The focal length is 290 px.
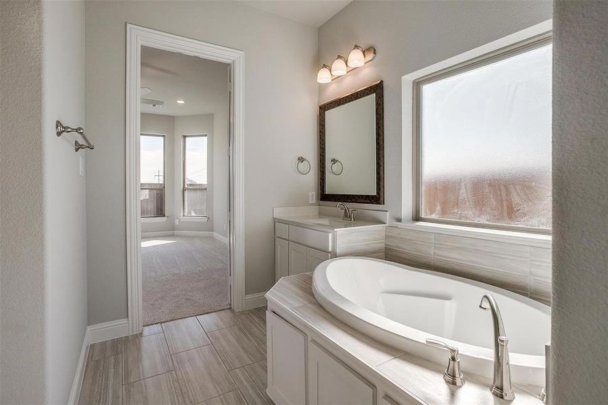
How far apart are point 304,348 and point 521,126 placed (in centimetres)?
167

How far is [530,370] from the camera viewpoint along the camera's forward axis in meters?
0.81

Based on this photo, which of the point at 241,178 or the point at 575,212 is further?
the point at 241,178

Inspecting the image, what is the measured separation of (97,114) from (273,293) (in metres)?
1.83

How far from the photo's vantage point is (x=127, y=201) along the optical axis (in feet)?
7.25

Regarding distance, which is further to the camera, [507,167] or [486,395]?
[507,167]

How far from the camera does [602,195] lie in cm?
40

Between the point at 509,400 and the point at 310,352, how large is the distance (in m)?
0.64

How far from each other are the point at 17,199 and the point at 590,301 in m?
1.43

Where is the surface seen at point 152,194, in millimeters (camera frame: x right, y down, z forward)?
(-3277, -183, 6328)

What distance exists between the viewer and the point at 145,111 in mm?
6020

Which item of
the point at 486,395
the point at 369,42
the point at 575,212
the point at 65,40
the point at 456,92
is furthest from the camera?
the point at 369,42

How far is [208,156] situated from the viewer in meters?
6.27

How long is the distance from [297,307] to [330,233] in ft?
2.89

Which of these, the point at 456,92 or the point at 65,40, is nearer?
the point at 65,40

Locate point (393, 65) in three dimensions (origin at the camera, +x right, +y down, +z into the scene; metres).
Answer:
(0.69, -1.07, 2.28)

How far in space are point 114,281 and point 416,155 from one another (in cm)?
248

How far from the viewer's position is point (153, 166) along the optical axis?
6.34 m

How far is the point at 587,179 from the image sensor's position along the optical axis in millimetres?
413

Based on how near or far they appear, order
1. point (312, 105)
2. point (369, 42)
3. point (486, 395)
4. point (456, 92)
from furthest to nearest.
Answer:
point (312, 105) > point (369, 42) > point (456, 92) > point (486, 395)

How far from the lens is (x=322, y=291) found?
1344 mm

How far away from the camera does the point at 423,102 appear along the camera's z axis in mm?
2246

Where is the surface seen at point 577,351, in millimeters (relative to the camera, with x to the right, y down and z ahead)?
(396, 216, 423)
